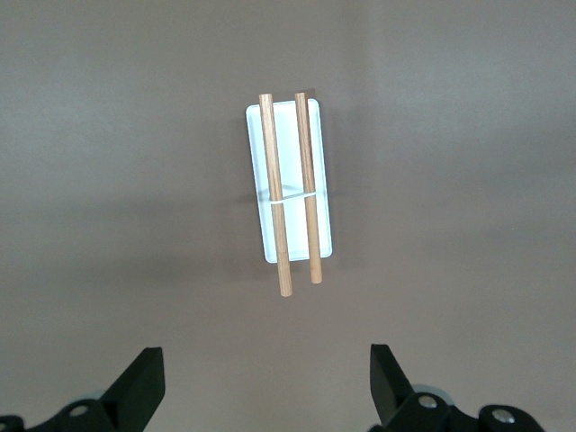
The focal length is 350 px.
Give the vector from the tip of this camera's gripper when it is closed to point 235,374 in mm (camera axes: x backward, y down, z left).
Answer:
(-434, 205, 85)

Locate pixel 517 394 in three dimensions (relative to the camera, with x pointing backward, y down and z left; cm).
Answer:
(-61.9, 31.3, -40.7)

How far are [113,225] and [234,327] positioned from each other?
25.1 cm

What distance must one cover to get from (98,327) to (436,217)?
577 millimetres

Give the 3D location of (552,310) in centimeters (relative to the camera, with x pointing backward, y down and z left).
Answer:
(-58.5, 15.4, -44.3)

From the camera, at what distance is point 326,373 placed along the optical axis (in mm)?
602

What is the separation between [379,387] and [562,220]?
582 millimetres

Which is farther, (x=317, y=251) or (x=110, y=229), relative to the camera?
(x=110, y=229)

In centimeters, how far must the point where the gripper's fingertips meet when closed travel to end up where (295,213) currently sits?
35.7

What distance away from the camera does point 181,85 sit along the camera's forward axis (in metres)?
0.50

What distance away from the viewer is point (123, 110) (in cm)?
50.2

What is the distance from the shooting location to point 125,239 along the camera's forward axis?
0.54 meters

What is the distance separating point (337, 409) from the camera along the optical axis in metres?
0.62

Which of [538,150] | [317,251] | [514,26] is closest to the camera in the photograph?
[317,251]

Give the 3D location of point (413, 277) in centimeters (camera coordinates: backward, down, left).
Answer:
(-56.7, 9.4, -20.0)

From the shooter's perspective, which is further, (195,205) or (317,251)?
(195,205)

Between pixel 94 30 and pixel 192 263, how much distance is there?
0.36 metres

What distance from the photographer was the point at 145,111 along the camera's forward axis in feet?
1.65

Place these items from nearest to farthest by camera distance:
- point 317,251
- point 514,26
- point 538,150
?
point 317,251, point 514,26, point 538,150

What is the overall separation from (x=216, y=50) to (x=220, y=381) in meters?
0.53

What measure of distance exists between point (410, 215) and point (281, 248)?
0.24 m

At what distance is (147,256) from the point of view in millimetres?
550

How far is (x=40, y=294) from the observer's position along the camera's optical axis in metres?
0.56

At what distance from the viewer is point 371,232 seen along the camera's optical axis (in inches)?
21.64

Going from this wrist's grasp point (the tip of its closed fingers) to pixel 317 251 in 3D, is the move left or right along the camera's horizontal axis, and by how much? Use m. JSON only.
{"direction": "right", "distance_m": 0.045}

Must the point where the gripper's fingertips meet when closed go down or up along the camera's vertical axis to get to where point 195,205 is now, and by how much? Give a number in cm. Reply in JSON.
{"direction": "up", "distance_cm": 8.4}

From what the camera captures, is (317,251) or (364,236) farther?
(364,236)
